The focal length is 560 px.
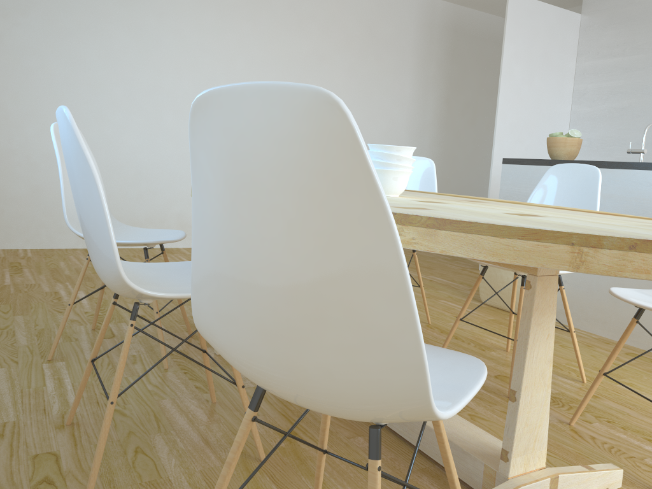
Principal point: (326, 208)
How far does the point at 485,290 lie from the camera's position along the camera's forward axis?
3615mm

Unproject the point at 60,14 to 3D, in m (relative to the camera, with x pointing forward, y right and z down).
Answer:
(4.30, -2.02, -1.48)

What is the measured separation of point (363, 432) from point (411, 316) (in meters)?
1.19

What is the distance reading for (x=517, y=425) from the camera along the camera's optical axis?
4.40 feet

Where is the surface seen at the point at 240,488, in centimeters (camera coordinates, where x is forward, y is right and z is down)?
(97, -15, 48)

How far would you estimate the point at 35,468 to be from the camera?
140 centimetres

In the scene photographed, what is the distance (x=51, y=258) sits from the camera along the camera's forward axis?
4060mm

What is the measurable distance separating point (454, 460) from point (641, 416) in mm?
946

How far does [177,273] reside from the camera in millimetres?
1664

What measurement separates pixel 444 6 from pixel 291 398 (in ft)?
19.8

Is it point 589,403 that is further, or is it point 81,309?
point 81,309

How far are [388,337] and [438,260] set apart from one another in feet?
15.6

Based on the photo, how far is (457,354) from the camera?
1.04 meters

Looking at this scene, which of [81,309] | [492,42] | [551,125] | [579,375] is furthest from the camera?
[492,42]

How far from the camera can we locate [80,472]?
4.60 ft

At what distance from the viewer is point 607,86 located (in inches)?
197

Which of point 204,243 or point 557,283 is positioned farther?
point 557,283

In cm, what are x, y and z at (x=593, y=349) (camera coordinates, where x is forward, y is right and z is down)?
(281, 134, 70)

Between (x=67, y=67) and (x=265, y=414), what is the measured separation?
3589mm

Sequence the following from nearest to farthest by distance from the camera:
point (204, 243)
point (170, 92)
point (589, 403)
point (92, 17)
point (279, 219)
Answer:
point (279, 219), point (204, 243), point (589, 403), point (92, 17), point (170, 92)

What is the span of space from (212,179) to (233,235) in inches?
3.3

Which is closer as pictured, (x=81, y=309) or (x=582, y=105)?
(x=81, y=309)

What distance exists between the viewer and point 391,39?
5852mm
